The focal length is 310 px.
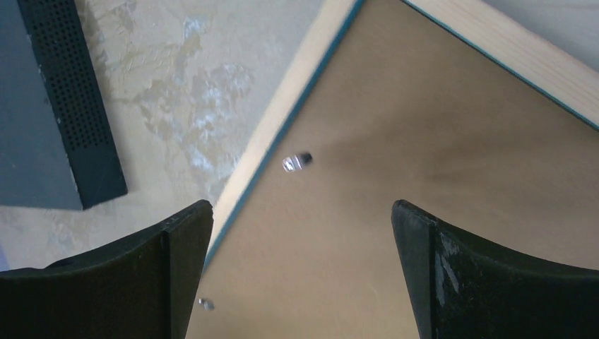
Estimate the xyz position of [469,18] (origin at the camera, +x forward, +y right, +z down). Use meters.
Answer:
(0.145, 0.078, -0.075)

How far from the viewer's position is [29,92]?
0.864 feet

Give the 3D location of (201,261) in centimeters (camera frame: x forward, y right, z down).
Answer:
(13.3, -4.5, 3.8)

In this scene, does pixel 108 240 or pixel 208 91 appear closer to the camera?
pixel 208 91

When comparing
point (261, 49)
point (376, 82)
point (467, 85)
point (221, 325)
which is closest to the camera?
point (467, 85)

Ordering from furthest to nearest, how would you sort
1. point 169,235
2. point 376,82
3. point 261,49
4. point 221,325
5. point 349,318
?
point 221,325
point 349,318
point 261,49
point 376,82
point 169,235

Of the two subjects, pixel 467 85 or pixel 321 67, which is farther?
pixel 321 67

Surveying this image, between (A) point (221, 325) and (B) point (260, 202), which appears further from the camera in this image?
(A) point (221, 325)

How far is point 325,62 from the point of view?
0.18m

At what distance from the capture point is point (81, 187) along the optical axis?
0.896ft

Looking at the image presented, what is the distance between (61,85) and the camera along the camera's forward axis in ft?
0.85

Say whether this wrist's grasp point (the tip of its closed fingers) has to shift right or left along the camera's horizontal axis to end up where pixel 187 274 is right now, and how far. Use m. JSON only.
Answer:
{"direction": "left", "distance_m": 0.044}

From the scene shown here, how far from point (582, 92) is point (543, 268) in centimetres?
11.1

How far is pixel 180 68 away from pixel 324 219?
0.524 ft

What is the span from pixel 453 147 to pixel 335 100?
7.2 centimetres

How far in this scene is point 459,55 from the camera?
0.494ft

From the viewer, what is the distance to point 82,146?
0.27m

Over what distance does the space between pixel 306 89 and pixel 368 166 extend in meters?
0.06

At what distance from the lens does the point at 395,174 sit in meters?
0.18

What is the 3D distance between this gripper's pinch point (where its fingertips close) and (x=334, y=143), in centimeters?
6.0

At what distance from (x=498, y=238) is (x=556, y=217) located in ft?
0.09

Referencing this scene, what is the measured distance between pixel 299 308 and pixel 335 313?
0.03 meters

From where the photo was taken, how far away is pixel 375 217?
194 millimetres

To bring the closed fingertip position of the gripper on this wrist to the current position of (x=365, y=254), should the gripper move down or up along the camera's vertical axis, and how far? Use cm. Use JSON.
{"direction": "down", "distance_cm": 3.8}

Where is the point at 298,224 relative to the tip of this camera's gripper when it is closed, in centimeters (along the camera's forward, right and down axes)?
(7.4, -0.3, 2.1)

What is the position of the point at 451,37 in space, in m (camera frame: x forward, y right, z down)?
(0.150, 0.072, -0.068)

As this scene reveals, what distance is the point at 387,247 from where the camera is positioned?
0.645ft
